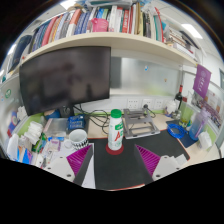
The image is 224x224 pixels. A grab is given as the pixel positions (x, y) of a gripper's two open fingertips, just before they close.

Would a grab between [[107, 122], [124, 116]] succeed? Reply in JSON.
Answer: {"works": true}

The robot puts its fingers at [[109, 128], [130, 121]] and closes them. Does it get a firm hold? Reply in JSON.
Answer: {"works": false, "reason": "misses"}

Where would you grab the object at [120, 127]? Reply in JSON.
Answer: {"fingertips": [[107, 119], [124, 120]]}

